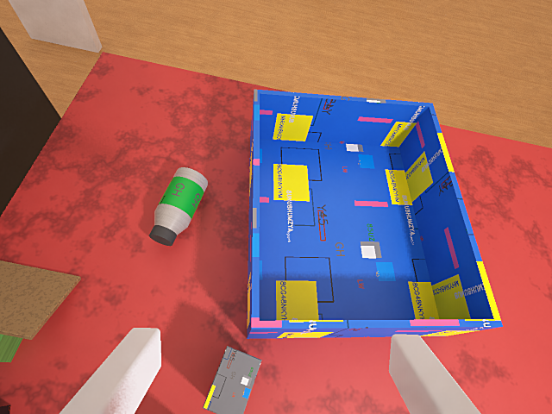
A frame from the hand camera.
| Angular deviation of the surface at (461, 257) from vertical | 0 degrees |
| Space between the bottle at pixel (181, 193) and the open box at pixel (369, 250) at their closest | 5.7 cm |
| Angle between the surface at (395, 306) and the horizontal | 0 degrees |
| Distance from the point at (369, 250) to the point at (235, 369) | 24.0 cm |
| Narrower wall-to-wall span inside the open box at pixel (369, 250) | 23.5 cm |
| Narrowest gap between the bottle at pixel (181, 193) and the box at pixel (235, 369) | 14.0 cm |
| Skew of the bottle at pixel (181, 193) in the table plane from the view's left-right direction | 73 degrees |
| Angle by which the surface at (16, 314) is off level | 30 degrees |
